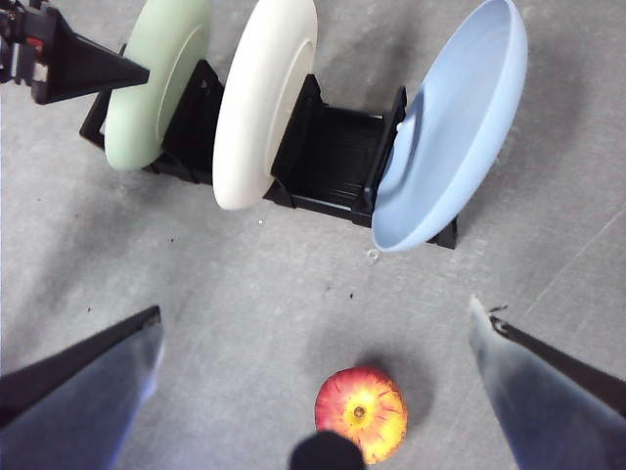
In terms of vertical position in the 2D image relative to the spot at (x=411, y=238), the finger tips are further down.
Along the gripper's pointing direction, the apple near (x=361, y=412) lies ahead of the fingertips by 14 centimetres.
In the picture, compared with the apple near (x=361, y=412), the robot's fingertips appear higher.
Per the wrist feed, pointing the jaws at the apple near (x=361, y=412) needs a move down.
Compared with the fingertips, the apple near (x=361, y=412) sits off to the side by 3 centimetres right.
